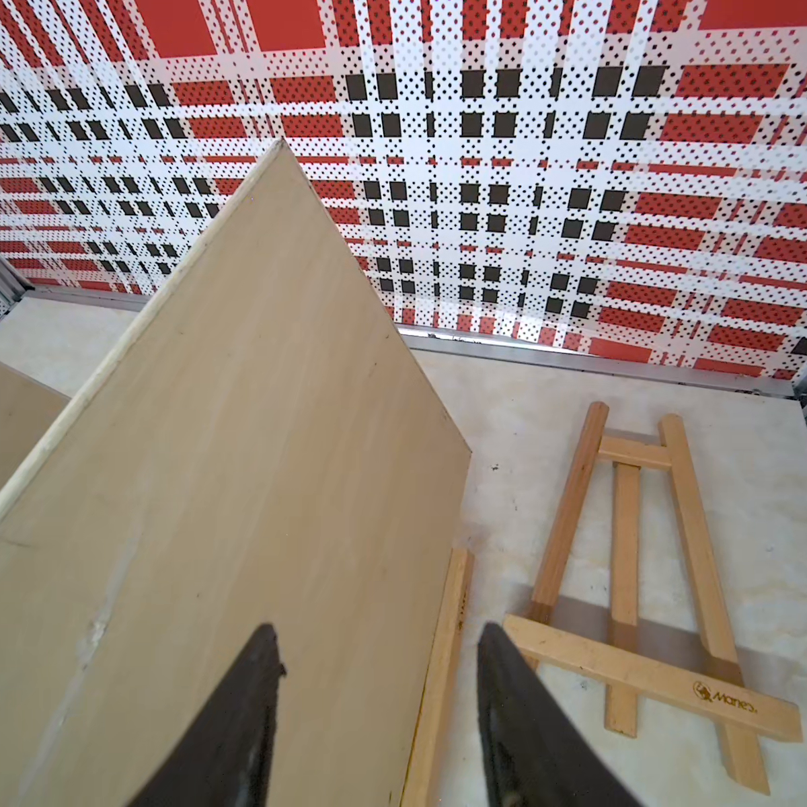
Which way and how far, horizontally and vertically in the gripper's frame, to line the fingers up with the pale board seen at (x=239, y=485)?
6 centimetres left, 4 centimetres down
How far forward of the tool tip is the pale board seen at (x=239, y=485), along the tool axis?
11 centimetres
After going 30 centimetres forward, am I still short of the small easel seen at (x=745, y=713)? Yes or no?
no
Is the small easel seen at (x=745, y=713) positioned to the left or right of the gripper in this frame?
right
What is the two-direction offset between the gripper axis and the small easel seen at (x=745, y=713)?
25 centimetres right, 22 centimetres down
